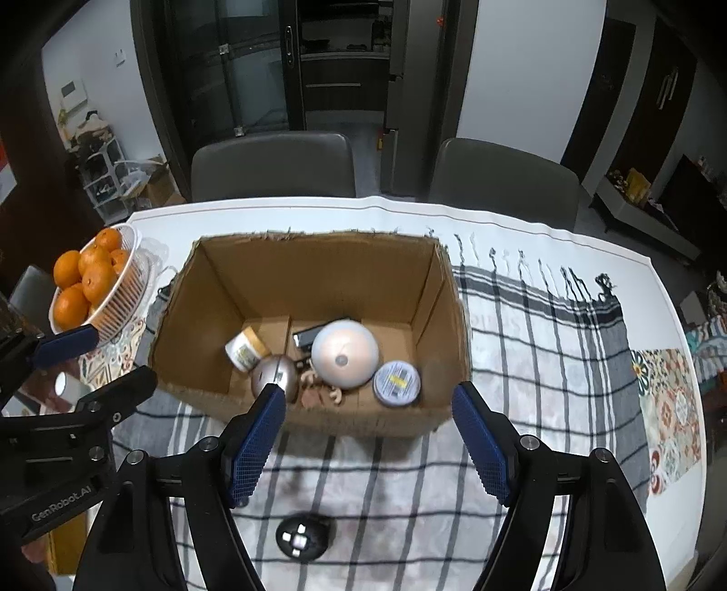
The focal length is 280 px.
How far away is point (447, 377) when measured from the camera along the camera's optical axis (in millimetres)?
209

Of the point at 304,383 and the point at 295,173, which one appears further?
the point at 295,173

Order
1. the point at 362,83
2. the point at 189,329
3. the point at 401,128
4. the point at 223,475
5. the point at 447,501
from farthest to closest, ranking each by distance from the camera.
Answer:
1. the point at 362,83
2. the point at 401,128
3. the point at 447,501
4. the point at 189,329
5. the point at 223,475

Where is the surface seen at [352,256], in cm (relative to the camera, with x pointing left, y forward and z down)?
(1.4, 25.1, -5.1)

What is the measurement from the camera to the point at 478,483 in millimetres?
253

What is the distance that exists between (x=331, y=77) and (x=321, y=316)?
307.6cm

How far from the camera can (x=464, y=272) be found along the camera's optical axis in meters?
0.41

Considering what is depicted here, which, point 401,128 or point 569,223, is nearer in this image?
point 569,223

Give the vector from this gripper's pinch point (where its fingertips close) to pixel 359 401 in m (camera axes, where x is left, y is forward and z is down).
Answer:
(0.010, 0.165, 0.059)

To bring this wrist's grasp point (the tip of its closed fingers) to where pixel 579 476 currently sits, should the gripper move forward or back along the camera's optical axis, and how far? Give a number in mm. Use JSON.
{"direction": "back", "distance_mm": 72}

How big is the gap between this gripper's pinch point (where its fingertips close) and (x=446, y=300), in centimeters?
11.8

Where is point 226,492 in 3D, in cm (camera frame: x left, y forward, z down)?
(3.9, 5.9, 5.0)

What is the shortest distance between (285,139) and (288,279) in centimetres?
35.7

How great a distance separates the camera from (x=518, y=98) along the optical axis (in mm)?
825

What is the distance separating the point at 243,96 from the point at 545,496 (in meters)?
1.60

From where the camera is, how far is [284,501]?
0.24 m

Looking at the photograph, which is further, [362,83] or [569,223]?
[362,83]

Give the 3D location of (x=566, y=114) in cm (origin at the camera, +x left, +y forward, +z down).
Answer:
(-93.6, 81.0, -93.4)

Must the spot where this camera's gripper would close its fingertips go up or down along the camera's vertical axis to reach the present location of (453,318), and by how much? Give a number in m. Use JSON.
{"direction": "up", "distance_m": 0.033}

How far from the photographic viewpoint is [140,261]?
1.235 feet

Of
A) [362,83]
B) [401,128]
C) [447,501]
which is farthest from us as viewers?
[362,83]

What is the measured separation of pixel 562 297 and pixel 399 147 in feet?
4.39

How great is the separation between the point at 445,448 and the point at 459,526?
96mm

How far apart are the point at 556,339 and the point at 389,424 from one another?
1.036 ft

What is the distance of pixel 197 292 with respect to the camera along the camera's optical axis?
0.770 feet

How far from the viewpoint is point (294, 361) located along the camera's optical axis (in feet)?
0.97

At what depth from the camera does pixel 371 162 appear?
196.4cm
